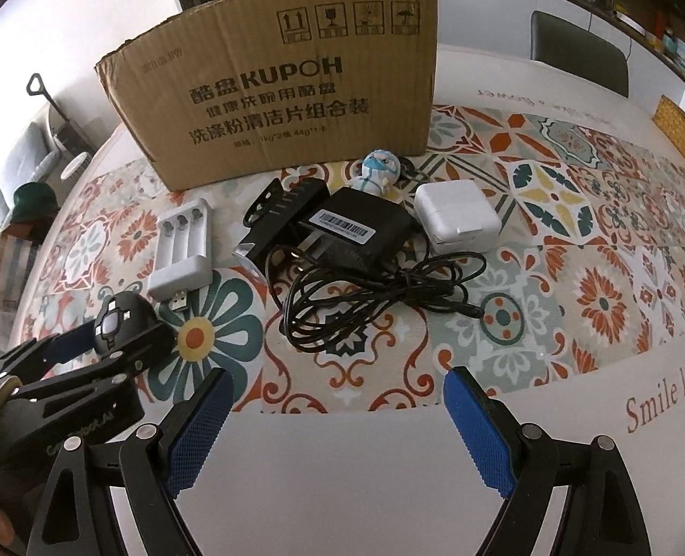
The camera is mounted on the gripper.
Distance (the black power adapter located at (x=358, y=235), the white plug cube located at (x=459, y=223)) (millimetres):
56
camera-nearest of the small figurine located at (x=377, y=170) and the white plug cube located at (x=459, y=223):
white plug cube
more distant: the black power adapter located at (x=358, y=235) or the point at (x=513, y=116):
point at (x=513, y=116)
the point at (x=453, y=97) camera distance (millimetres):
283
